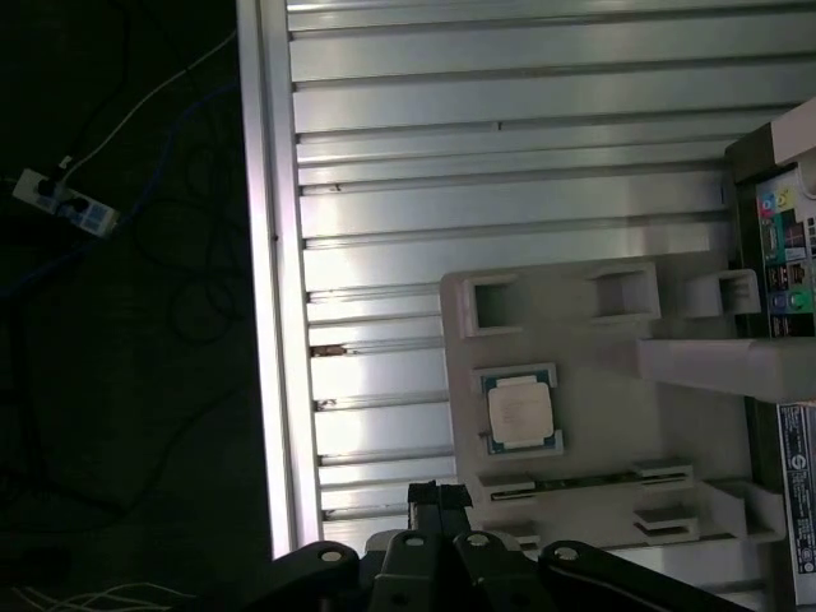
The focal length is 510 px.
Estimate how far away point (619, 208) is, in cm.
37.8
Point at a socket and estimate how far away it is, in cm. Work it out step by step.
Position in the image: (97, 219)
Opposite edges: (18, 180), (114, 227)
Size in pixels = sqrt((114 - 18)^2 + (227 - 180)^2) = 107 px
Physical size ≈ 24.7 cm
Distance = focal length * physical size / size in pixels = 510 * 24.7 / 107 = 117.7 cm
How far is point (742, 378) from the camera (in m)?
0.254
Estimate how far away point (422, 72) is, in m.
0.379
